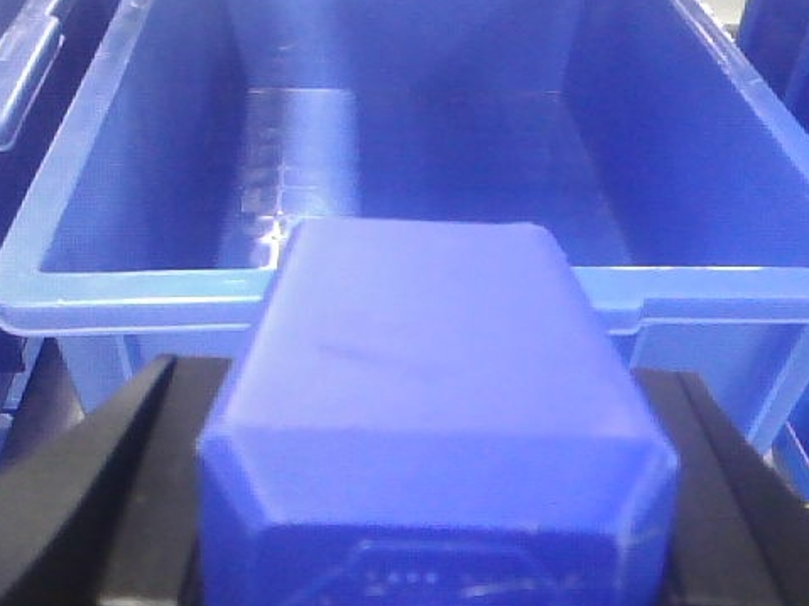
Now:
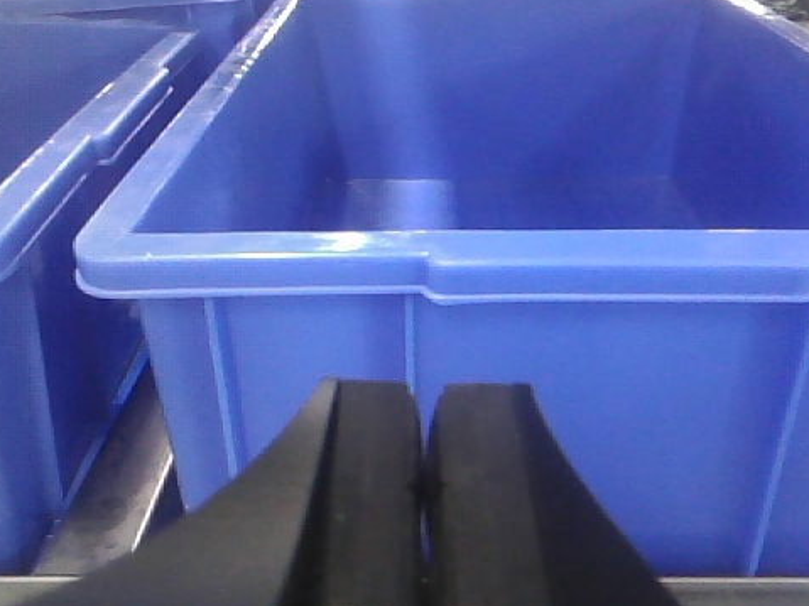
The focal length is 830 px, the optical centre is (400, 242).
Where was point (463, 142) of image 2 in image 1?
[365, 54]
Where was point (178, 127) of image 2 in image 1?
[74, 119]
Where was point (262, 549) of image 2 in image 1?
on the gripper
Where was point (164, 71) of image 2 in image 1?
[54, 21]
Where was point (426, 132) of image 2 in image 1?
[328, 44]
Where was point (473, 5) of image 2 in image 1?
out of view
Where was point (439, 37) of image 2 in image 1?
out of view
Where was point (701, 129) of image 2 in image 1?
[590, 55]
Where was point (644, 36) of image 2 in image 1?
out of view
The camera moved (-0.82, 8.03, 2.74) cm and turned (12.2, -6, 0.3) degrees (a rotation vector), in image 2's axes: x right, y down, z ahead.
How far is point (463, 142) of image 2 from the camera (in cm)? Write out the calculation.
Match in image 1: (365, 54)
Lens distortion: small
Corrected for the turn = (365, 54) rotated by (-12.2, 6, -0.3) degrees = (452, 234)
Disparity in y = 234 - 142 = 92 px
Pixels from centre = 234 - 242 = -8 px
Depth = (focal length * move down - pixels from centre * move ahead) / disparity = (830 * 8.03 - (-8) * 2.74) / 92 = (6664.9 - (-21.92)) / 92 = 6686.82 / 92 = 72.7 cm
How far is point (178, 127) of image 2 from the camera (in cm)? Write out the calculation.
Match in image 1: (74, 119)
Lens distortion: small
Corrected for the turn = (74, 119) rotated by (-12.2, 6, -0.3) degrees = (173, 299)
Disparity in y = 299 - 127 = 172 px
Pixels from centre = 299 - 242 = 57 px
Depth = (focal length * move down - pixels from centre * move ahead) / disparity = (830 * 8.03 - 57 * 2.74) / 172 = (6664.9 - 156.18) / 172 = 6508.72 / 172 = 37.8 cm
